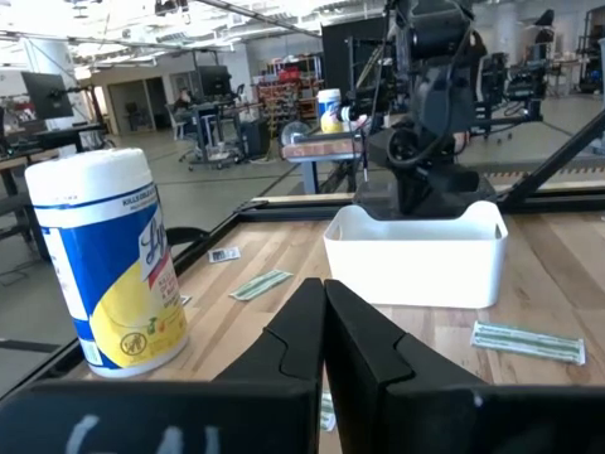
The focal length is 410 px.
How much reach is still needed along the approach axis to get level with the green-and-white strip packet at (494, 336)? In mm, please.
230 mm

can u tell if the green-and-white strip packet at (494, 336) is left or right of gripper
Right

